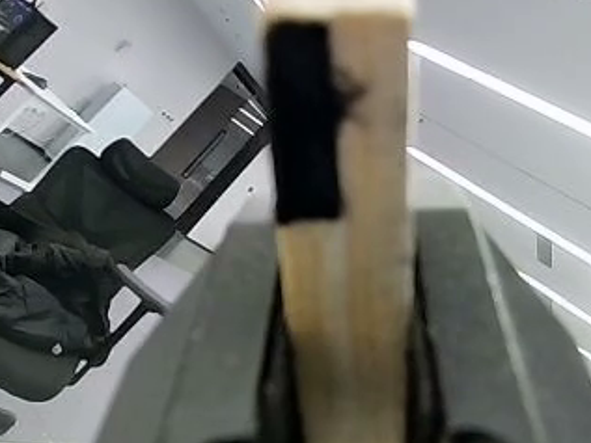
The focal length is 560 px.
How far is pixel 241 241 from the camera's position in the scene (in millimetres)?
75

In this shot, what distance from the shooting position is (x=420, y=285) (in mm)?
67

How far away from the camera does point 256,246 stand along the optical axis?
74 millimetres

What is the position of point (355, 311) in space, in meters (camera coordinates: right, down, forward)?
(0.007, 0.010, 0.067)

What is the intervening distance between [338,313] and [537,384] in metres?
0.02

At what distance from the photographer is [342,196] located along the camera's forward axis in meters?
0.06

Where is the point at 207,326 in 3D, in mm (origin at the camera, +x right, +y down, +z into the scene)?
(-10, 12, 66)

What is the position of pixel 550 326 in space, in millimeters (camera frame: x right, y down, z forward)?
(28, 11, 62)

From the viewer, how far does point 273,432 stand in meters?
0.06

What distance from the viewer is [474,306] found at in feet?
0.21

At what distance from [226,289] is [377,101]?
0.03m

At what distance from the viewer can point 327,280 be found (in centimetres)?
6.5

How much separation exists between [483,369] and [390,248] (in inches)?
0.60

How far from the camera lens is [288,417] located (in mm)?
69

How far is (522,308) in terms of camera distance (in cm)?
6.4
